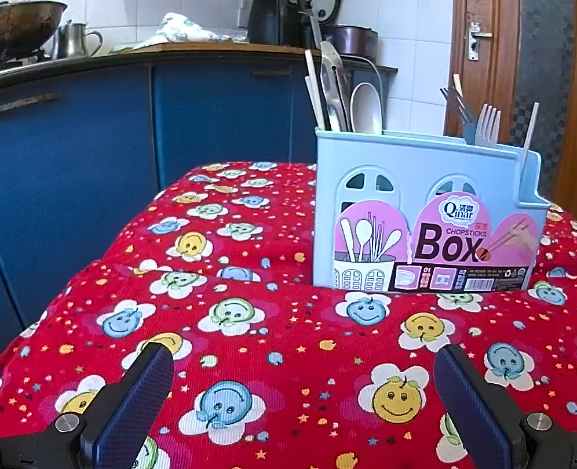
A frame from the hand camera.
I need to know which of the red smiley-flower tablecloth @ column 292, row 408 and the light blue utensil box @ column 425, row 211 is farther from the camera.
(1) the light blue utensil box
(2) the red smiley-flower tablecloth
1
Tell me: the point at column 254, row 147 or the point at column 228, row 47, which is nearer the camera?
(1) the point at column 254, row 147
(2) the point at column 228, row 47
2
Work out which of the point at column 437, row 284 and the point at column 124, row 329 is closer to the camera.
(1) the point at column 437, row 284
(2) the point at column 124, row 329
2
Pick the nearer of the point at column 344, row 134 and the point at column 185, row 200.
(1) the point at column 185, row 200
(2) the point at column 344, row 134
2
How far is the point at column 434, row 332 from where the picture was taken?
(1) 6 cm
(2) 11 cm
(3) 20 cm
3
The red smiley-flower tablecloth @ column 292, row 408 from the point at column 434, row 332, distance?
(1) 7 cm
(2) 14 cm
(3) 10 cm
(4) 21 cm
3
